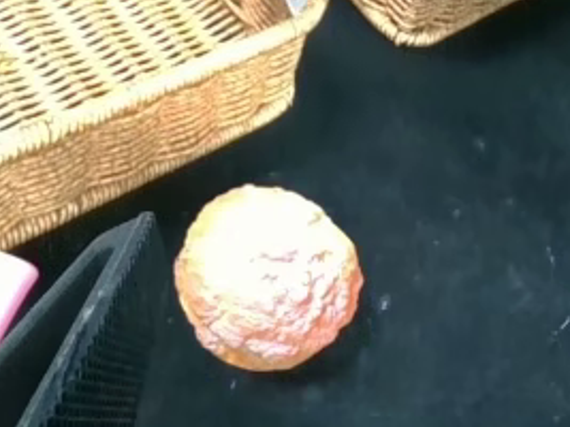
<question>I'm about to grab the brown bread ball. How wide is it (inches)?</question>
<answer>2.8</answer>
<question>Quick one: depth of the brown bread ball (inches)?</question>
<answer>10.0</answer>
